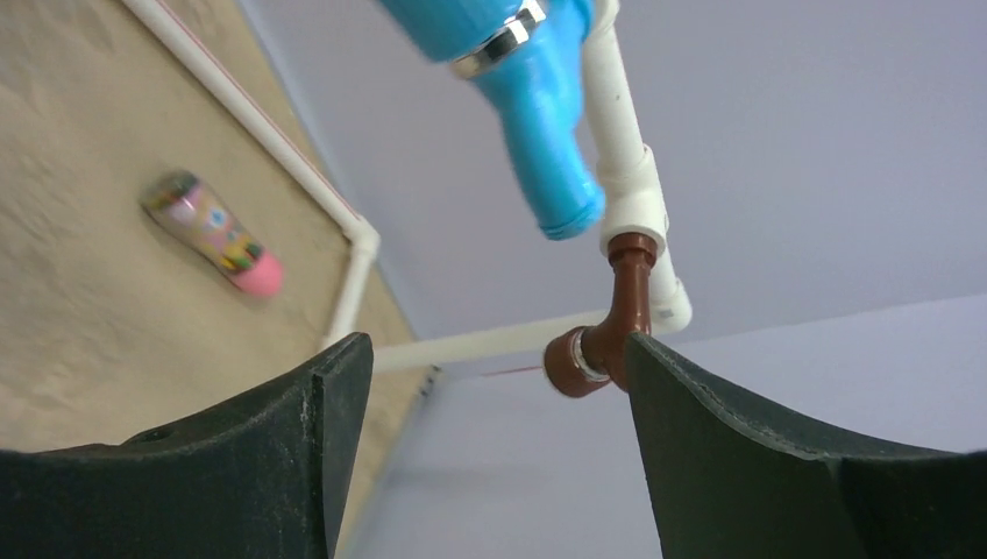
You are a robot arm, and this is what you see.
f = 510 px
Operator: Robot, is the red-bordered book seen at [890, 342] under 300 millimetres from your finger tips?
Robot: I don't see a red-bordered book.
Operator: Can you confirm the jaws are lined up with the blue faucet seen at [535, 105] to within 30 millimetres?
Robot: no
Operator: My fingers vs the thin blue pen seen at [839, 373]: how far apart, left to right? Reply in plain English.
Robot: The camera can't see the thin blue pen from here.
